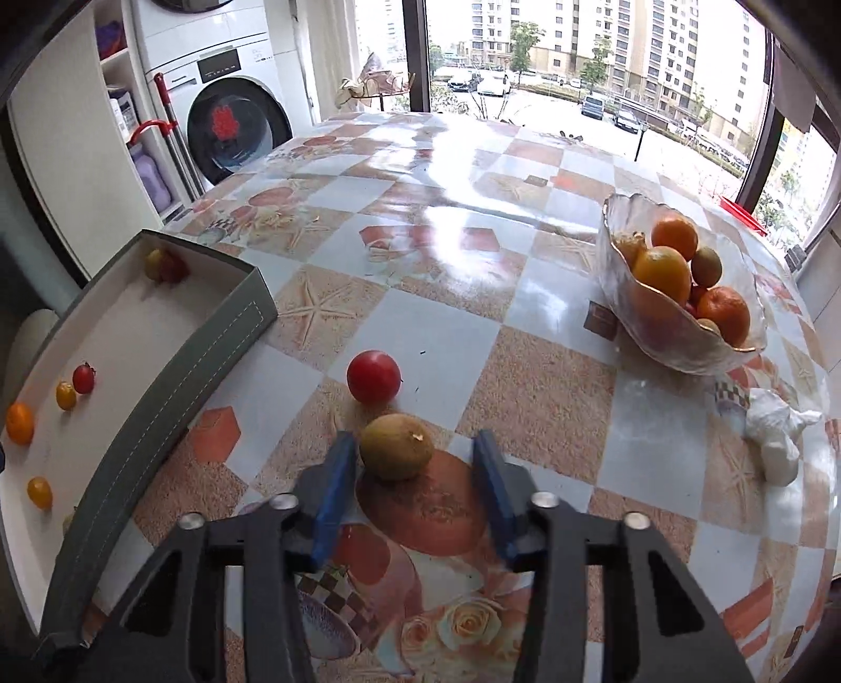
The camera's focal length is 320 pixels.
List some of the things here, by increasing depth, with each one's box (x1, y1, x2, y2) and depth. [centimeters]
1. red cherry tomato: [332, 524, 391, 585]; 10.4 cm
2. orange fruit: [633, 246, 691, 306]; 11.2 cm
3. glass fruit bowl: [596, 193, 767, 375]; 11.6 cm
4. red cherry tomato: [347, 350, 401, 404]; 12.6 cm

